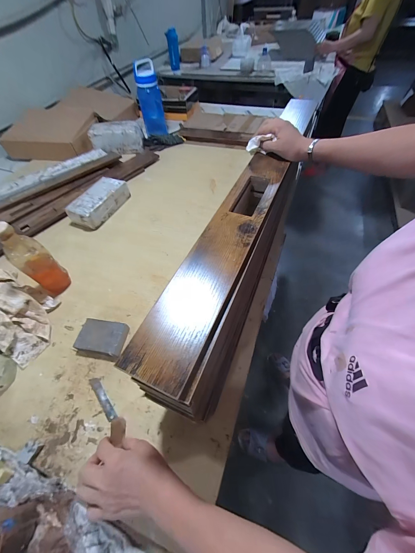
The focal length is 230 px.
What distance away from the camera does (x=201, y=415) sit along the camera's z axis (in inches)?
14.78

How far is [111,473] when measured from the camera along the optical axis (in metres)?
0.306

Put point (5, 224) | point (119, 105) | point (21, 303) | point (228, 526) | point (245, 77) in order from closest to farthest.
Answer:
point (228, 526) < point (5, 224) < point (21, 303) < point (119, 105) < point (245, 77)

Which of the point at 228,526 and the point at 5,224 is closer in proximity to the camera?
the point at 228,526

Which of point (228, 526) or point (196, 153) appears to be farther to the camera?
point (196, 153)

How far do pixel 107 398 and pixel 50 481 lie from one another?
0.136 meters

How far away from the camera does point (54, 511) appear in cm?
35.9

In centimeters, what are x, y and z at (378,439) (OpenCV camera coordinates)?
(15.4, 14.7, 20.3)

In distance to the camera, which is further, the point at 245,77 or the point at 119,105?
the point at 245,77

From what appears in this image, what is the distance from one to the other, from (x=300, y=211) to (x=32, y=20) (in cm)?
184.9

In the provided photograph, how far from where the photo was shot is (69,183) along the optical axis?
86.7 cm

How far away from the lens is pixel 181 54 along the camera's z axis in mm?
1880

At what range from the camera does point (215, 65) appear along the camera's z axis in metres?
1.778

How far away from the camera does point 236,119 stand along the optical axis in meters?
1.188

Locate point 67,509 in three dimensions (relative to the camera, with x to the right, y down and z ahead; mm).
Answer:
(-222, 369, 358)

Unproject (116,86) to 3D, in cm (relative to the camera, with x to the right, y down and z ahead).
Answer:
(-60.5, -125.7, 149.3)

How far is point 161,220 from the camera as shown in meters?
0.729

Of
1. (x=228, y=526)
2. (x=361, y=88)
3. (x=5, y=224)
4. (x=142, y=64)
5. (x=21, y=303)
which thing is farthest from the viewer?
(x=361, y=88)

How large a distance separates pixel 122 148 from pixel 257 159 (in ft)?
2.486

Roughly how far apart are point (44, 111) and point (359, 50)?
2.086 meters

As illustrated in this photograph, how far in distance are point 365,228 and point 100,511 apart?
2.354 metres

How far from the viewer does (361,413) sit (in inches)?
8.45

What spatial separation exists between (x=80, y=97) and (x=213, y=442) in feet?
5.093
